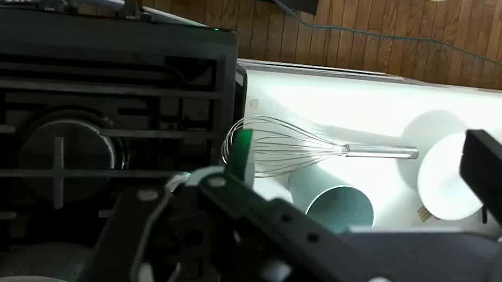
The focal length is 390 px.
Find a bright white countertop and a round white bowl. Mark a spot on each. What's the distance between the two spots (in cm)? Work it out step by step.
Bright white countertop: pixel (304, 94), depth ~ 53.6 cm
Round white bowl: pixel (443, 180), depth ~ 58.6 cm
Offset in the image plane ~ 25.0 cm
Depth offset = 58.6 - 53.6 = 5.0 cm
Straight-line distance = sqrt(offset in the image plane**2 + depth offset**2) = sqrt(25.0**2 + 5.0**2) = 25.5 cm
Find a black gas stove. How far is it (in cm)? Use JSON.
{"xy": [104, 36], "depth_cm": 43.7}
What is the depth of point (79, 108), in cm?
48.7
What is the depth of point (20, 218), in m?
0.477
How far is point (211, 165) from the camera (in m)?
0.489
